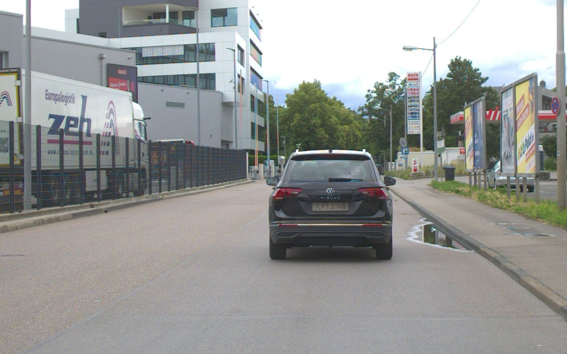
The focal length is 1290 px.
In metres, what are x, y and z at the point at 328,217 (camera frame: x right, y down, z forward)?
(0.62, 0.55, 17.67)

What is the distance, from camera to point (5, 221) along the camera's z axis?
27503mm

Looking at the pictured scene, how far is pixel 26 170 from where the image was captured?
29.5 m

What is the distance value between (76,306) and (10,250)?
27.5 feet

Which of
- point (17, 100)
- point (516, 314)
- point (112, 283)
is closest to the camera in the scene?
point (516, 314)

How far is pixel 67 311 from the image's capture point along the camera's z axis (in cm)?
1266

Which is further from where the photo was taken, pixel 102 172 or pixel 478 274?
pixel 102 172

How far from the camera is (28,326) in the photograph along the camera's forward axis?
11.5m

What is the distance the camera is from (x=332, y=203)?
1765 centimetres

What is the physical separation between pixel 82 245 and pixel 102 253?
214cm

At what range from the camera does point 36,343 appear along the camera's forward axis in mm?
10736

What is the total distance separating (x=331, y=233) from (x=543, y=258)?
3.00m

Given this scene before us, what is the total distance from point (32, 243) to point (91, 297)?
928 centimetres

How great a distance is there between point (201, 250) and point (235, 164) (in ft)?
188

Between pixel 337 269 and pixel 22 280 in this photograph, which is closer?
pixel 22 280

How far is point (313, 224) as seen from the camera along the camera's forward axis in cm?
1762

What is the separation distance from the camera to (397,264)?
1796 cm

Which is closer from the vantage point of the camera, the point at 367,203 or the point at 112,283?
the point at 112,283

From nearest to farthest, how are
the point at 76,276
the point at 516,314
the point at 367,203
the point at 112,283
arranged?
1. the point at 516,314
2. the point at 112,283
3. the point at 76,276
4. the point at 367,203

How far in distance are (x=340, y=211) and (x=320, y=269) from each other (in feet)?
3.13

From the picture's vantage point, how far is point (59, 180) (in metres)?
32.8

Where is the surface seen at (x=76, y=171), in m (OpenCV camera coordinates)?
(-5.56, -0.14, 34.62)

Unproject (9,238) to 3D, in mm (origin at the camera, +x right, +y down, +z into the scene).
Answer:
(-5222, 1161, 24562)
